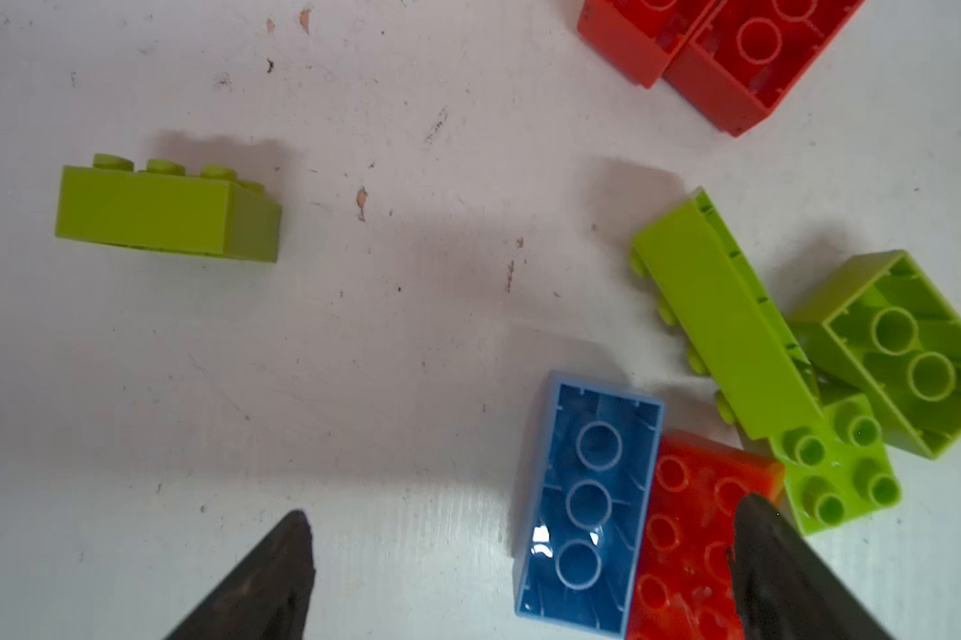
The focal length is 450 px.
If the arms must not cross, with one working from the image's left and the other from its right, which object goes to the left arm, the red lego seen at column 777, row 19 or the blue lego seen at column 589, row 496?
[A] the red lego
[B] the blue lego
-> [B]
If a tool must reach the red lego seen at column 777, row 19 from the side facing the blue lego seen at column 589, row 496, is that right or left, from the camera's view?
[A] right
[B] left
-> [B]
